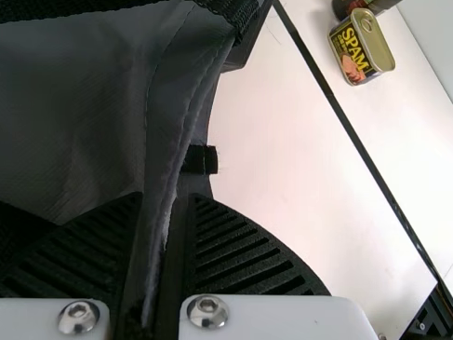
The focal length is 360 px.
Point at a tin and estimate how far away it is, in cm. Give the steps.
Location: (359, 45)
Endpoints: (347, 18), (374, 78)
Size in the image = √((374 - 347)² + (78 - 18)²) = 66 px
True size ≈ 8.4 cm
Depth = focal length × true size / size in the image = 360 × 8.4 / 66 = 45.8 cm
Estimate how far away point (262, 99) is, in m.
0.405
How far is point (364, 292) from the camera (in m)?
0.415
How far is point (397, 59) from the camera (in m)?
0.577
